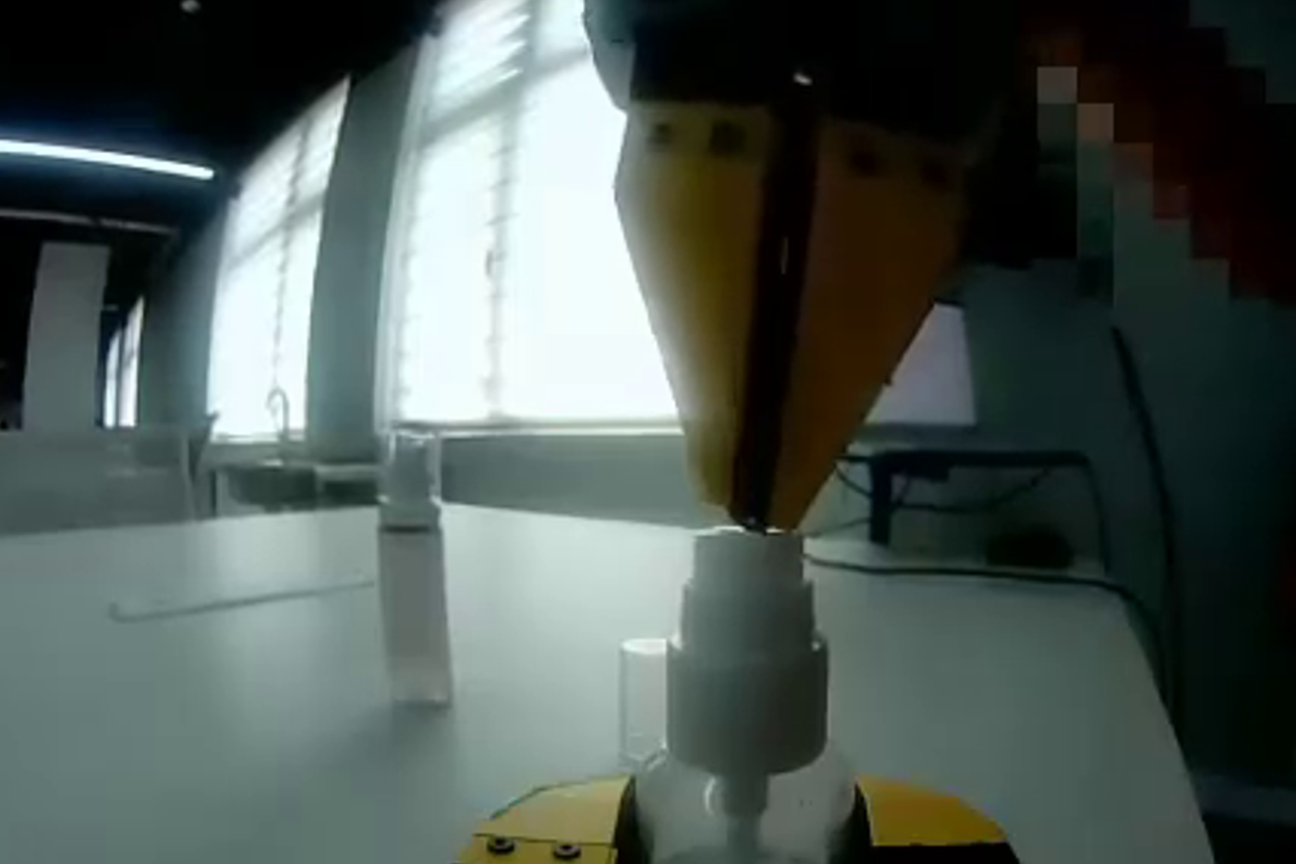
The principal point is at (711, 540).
- Identify the bottle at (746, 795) and give its position relative to the camera as x, y, z in millimetres, using the axes x forward, y left, z up.
= [82, -5, -39]
